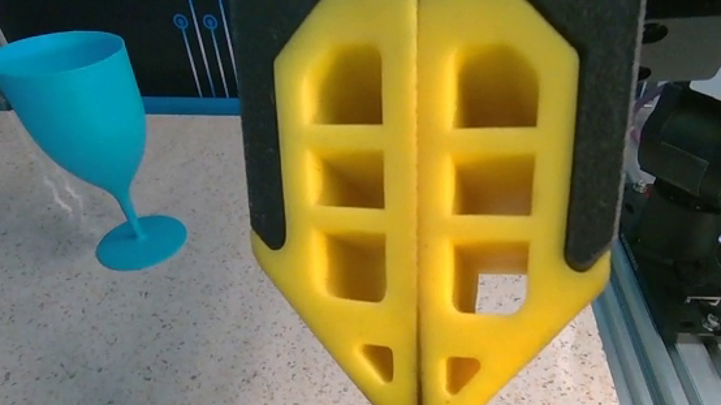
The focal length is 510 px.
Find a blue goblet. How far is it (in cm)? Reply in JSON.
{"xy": [68, 83], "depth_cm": 31.5}
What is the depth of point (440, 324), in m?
0.070
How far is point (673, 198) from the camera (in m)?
0.383
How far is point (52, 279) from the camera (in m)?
0.414
